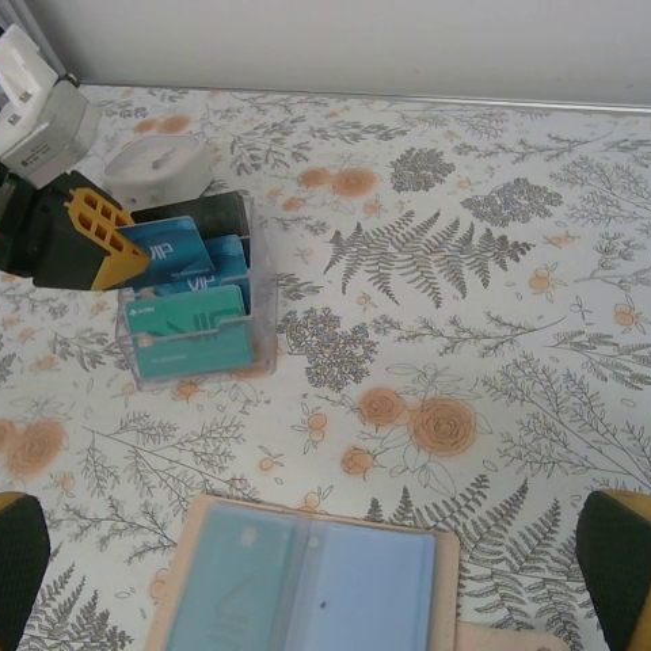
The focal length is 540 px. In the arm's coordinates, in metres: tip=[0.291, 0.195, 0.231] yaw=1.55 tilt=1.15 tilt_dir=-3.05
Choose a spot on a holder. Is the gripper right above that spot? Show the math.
Holder: at (418, 590)
Spot straight below the gripper: below the picture
Offset right in the picture ~ 0.005 m
Offset up in the picture ~ 0.032 m
Picture right, in the arm's axes = (cos(yaw), sin(yaw)) = (cos(1.55), sin(1.55)) = (0.021, 1.000)
Picture up, in the arm's axes = (-sin(yaw), cos(yaw)) = (-1.000, 0.021)
Move = offset right * picture right + offset up * picture up = 0.005 * (0.021, 1.000) + 0.032 * (-1.000, 0.021) = (-0.032, 0.006) m
Goal = tip + move = (0.291, 0.195) + (-0.032, 0.006) = (0.259, 0.201) m
Distance to move = sqrt((-0.032)**2 + 0.006**2) = 0.033 m
Lined up (within 0.02 m)? 0.033 >= 0.02, so no
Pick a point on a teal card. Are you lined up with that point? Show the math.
Teal card: at (233, 577)
Spot straight below the gripper: below the picture
Offset right in the picture ~ -0.095 m
Offset up in the picture ~ 0.044 m
Picture right, in the arm's axes = (cos(yaw), sin(yaw)) = (cos(1.55), sin(1.55)) = (0.021, 1.000)
Picture up, in the arm's axes = (-sin(yaw), cos(yaw)) = (-1.000, 0.021)
Move = offset right * picture right + offset up * picture up = -0.095 * (0.021, 1.000) + 0.044 * (-1.000, 0.021) = (-0.046, -0.094) m
Goal = tip + move = (0.291, 0.195) + (-0.046, -0.094) = (0.245, 0.101) m
Distance to move = sqrt((-0.046)**2 + (-0.094)**2) = 0.105 m
Lined up (within 0.02 m)? 0.105 >= 0.02, so no
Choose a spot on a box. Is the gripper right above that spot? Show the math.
Box: at (265, 305)
Spot straight below the gripper: below the picture
Offset right in the picture ~ -0.083 m
Offset up in the picture ~ 0.232 m
Picture right, in the arm's axes = (cos(yaw), sin(yaw)) = (cos(1.55), sin(1.55)) = (0.021, 1.000)
Picture up, in the arm's axes = (-sin(yaw), cos(yaw)) = (-1.000, 0.021)
Move = offset right * picture right + offset up * picture up = -0.083 * (0.021, 1.000) + 0.232 * (-1.000, 0.021) = (-0.234, -0.078) m
Goal = tip + move = (0.291, 0.195) + (-0.234, -0.078) = (0.057, 0.117) m
Distance to move = sqrt((-0.234)**2 + (-0.078)**2) = 0.247 m
Lined up (within 0.02 m)? 0.247 >= 0.02, so no
